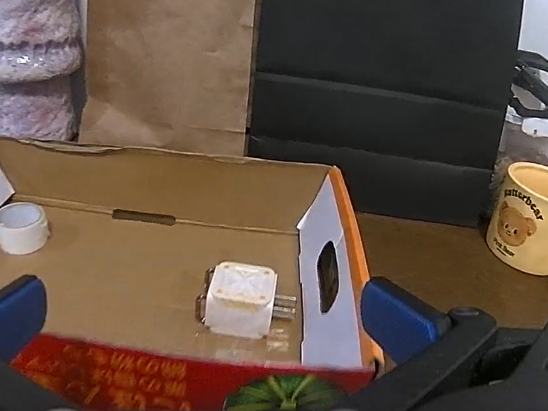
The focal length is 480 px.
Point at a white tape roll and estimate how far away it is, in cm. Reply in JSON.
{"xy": [21, 227], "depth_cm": 35.9}
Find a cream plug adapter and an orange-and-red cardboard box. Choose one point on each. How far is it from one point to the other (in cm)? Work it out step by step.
Cream plug adapter: at (241, 298), depth ≈ 29.1 cm
Orange-and-red cardboard box: at (347, 219), depth ≈ 31.4 cm
Gap in the image plane ≈ 8.6 cm
Depth gap = 31.4 - 29.1 = 2.3 cm
Total distance = √(gap in the image plane² + depth gap²) = √(8.6² + 2.3²) = 8.9 cm
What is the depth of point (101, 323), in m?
0.306
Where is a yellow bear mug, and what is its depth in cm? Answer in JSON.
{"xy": [535, 217], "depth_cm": 34.7}
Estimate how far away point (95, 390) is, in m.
0.219
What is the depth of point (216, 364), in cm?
19.7
